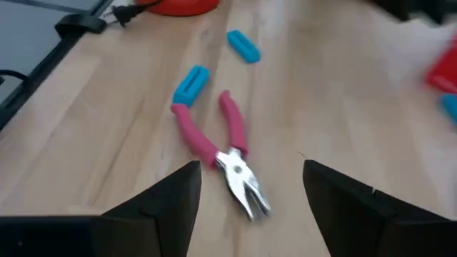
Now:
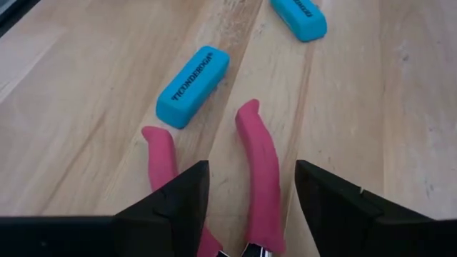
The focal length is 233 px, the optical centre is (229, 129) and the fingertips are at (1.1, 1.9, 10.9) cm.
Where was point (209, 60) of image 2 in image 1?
[199, 72]
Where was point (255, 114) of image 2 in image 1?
[229, 94]
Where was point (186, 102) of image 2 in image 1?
[191, 93]
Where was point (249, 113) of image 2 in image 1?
[225, 96]
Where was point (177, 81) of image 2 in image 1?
[184, 83]
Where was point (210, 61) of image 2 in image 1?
[200, 73]
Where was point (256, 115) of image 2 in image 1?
[229, 95]
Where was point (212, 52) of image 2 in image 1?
[199, 68]
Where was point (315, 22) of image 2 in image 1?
[254, 53]
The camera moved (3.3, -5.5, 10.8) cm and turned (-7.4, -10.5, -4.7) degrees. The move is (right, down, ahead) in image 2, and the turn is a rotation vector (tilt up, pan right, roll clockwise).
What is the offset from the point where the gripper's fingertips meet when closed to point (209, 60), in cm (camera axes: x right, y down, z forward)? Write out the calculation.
Match in image 1: (199, 72)
Lens distortion: small
With the camera's turn undone = (199, 72) rotated by (7.4, 10.5, 4.7) degrees = (248, 39)
Shift in x = 248 − 209 = 39 px
Pixels from centre = 248 − 229 = 19 px
Depth = (focal length × move right − pixels from centre × move ahead) / shift = (233 × 3.3 − 19 × 10.8) / 39 = (768.9 − 205.2) / 39 = 563.7 / 39 = 14.5 cm
Right of the camera = (x − centre x) × depth / focal length = (209 − 229) × 14.5 / 233 = -1.2 cm
Down from the camera = (y − centre y) × depth / focal length = (60 − 129) × 14.5 / 233 = -4.3 cm
From the fingertips = (right, down, depth) − fingertips = (-1.2, -4.3, 14.5) − (1.1, 1.9, 10.9) = (-2.3, -6.2, 3.6) cm
Is that point where the fingertips would close? no
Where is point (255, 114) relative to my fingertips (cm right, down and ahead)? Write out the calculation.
Match in image 1: (229, 94)
Lens distortion: small
With the camera's turn undone = (229, 94) rotated by (7.4, 10.5, 4.7) degrees = (277, 63)
Shift in y = 63 − 114 = -51 px
Pixels from centre = 63 − 129 = -66 px
Depth = (focal length × move down − pixels from centre × move ahead) / shift = (233 × (-5.5) − (-66) × 10.8) / (-51) = (-1281.5 − (-712.8)) / (-51) = -568.7 / (-51) = 11.2 cm
Right of the camera = (x − centre x) × depth / focal length = (255 − 229) × 11.2 / 233 = 1.2 cm
Down from the camera = (y − centre y) × depth / focal length = (114 − 129) × 11.2 / 233 = -0.7 cm
From the fingertips = (right, down, depth) − fingertips = (1.2, -0.7, 11.2) − (1.1, 1.9, 10.9) = (0.1, -2.6, 0.3) cm
Is that point where the fingertips would close? no
